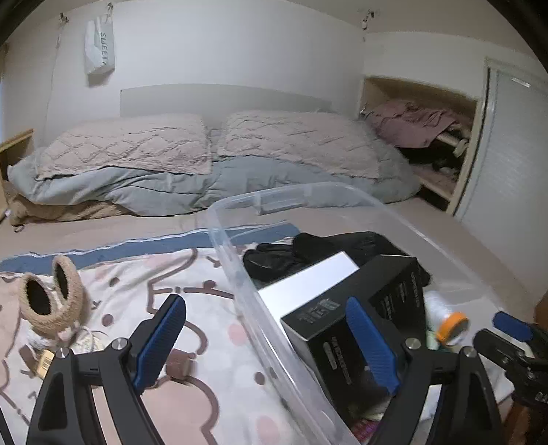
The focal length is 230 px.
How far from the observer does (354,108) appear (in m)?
1.28

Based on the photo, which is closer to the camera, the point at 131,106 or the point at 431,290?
the point at 431,290

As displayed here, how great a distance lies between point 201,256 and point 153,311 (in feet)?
0.49

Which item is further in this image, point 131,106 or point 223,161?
point 131,106

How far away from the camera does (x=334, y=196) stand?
38.7cm

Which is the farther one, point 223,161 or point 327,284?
point 223,161

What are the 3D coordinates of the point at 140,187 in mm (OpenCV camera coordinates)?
(-402, -113, 592)

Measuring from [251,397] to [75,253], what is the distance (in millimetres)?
537

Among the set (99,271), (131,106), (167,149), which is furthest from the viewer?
(131,106)

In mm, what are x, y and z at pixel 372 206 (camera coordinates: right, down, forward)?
(160, -27, 342)

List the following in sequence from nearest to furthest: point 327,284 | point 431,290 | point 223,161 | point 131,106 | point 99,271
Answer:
point 327,284, point 431,290, point 99,271, point 223,161, point 131,106

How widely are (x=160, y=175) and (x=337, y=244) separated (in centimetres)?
56.9

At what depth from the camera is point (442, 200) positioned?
902 millimetres

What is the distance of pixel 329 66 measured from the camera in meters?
1.07

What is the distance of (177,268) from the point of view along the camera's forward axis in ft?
1.32

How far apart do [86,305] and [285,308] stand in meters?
0.38

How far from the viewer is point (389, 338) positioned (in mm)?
72

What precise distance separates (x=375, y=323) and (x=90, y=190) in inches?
29.75

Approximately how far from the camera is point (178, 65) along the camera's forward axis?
31.55 inches

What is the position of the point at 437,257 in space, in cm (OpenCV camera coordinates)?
(22.3, 4.4, 24.5)

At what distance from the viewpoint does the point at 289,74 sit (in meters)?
1.03

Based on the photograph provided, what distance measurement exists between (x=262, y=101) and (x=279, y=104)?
0.10m

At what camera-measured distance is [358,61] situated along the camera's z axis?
1100mm
